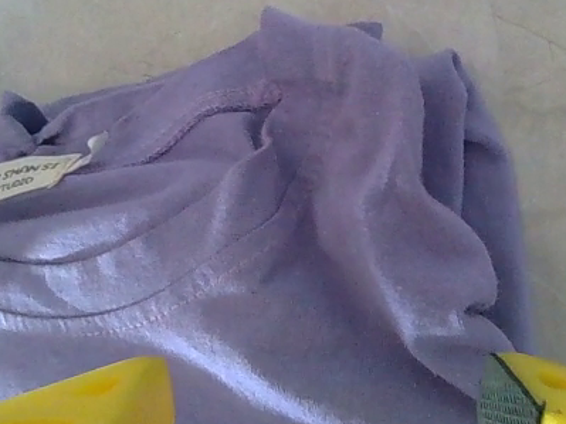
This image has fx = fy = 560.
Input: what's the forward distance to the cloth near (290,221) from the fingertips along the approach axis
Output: Roughly 5.7 cm ahead of the tips.
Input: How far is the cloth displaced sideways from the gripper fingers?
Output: 0.9 cm to the left to line up with the cloth.
